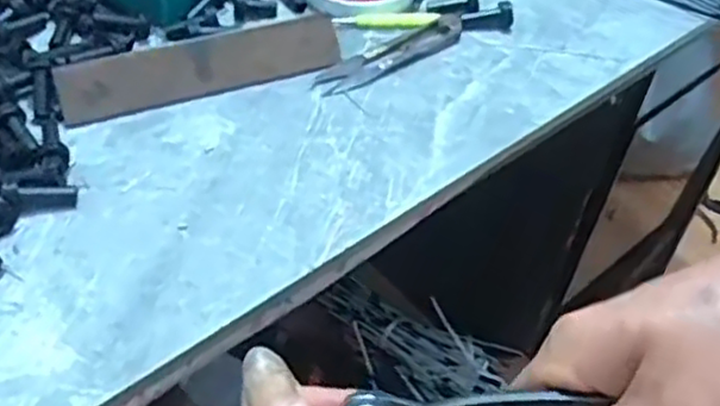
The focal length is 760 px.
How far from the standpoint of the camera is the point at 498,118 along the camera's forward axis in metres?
0.492

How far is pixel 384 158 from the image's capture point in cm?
45.9

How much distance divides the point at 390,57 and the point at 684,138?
3.648 feet

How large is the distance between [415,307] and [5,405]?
3.063ft

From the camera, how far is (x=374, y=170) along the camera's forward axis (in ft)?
1.479

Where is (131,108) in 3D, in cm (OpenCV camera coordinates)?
(-14.6, -6.0, 48.2)

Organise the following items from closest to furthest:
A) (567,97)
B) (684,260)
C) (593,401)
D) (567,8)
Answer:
1. (593,401)
2. (567,97)
3. (567,8)
4. (684,260)

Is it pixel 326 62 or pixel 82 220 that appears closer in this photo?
pixel 82 220

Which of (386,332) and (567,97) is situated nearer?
(567,97)

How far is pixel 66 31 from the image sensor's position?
0.524 m

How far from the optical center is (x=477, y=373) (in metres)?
1.164

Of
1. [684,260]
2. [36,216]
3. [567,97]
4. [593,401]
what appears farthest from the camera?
[684,260]

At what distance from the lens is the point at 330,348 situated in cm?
125.9

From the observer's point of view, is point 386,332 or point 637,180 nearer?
point 386,332

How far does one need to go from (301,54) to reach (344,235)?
0.516 feet

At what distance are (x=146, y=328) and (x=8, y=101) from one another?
7.40 inches

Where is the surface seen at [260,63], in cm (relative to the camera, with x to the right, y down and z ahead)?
(-6.7, -9.4, 50.7)

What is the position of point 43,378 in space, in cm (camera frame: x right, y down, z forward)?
(-14.5, 8.0, 35.2)

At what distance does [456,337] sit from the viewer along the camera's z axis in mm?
1169

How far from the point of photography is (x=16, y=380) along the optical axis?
350mm

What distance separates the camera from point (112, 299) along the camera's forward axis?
1.258ft

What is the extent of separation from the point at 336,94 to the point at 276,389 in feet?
0.935

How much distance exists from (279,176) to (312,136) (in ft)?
0.130
